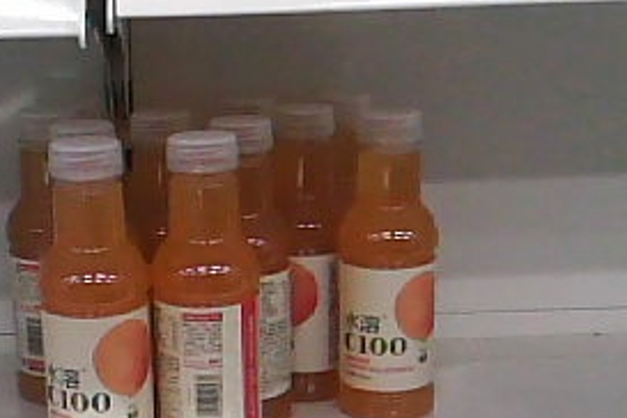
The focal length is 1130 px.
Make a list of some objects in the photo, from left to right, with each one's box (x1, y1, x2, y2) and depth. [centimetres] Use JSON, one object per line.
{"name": "orange juice bottle", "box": [5, 110, 57, 404], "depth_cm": 73.2}
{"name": "orange juice bottle", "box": [124, 110, 191, 262], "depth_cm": 65.8}
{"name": "orange juice bottle", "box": [273, 103, 338, 402], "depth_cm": 73.3}

